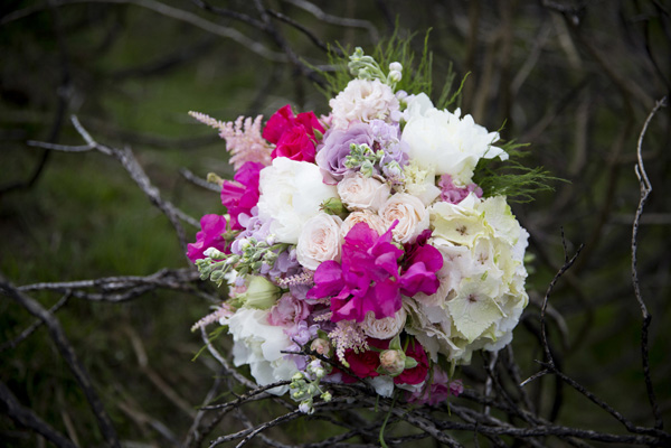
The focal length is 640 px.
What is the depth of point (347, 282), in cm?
50.7
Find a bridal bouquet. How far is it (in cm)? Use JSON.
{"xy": [362, 243], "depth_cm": 51.2}
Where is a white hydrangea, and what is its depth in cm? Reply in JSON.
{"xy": [473, 280], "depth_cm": 53.1}
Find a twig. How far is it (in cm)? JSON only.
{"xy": [634, 262], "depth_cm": 55.3}
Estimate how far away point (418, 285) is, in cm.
50.8
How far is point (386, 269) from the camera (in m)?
0.498
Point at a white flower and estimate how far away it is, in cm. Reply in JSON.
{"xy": [447, 140], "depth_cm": 55.2}
